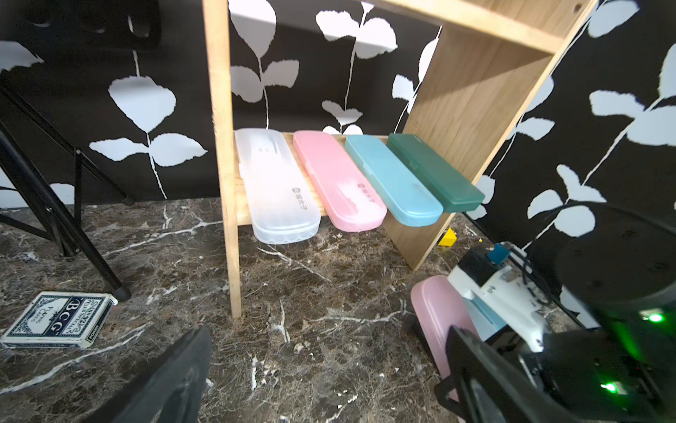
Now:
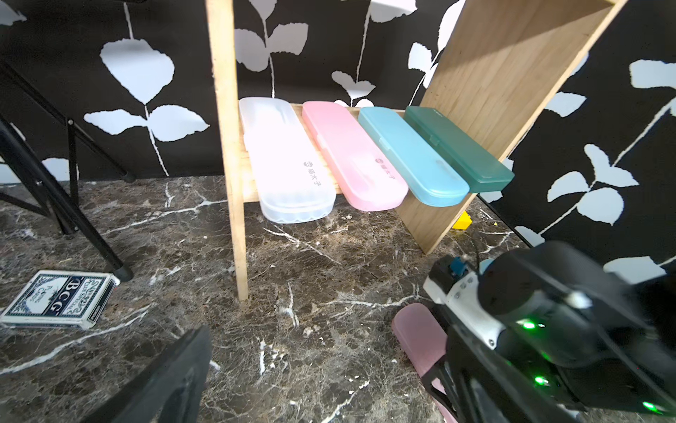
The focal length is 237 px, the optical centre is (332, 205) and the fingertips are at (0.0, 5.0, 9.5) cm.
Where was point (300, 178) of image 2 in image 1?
[288, 203]
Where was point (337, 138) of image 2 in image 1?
[324, 165]
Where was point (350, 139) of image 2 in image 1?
[336, 166]
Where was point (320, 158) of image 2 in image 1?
[308, 183]
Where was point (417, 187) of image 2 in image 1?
[395, 209]
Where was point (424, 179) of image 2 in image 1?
[401, 202]
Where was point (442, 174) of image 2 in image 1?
[419, 196]
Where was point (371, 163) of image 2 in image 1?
[353, 188]
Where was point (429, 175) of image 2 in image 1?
[406, 198]
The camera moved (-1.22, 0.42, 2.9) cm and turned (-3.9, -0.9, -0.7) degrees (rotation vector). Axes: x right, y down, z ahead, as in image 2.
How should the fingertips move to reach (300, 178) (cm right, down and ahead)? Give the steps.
Match in image 1: (288, 203)
Lens distortion: small
With the camera's turn undone = (288, 203) rotated by (3.9, 0.9, 0.7) degrees = (292, 186)
Disparity in x = 292 - 300 = -8 px, too small to triangulate
Estimated depth ~ 23.4 cm
Right of the camera ~ -3.1 cm
Down from the camera ~ -2.5 cm
Offset = (right, down, depth) - fingertips = (-3.1, -2.5, 23.4) - (0.0, 5.0, 9.5) = (-3.1, -7.5, 13.9) cm
Between the fingers? no
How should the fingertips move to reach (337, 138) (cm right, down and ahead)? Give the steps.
Match in image 1: (324, 165)
Lens distortion: small, but non-square pixels can throw off triangulation
Estimated depth ~ 30.6 cm
Right of the camera ~ 0.7 cm
Down from the camera ~ -8.1 cm
Offset = (right, down, depth) - fingertips = (0.7, -8.1, 30.6) - (0.0, 5.0, 9.5) = (0.7, -13.1, 21.1) cm
Between the fingers? no
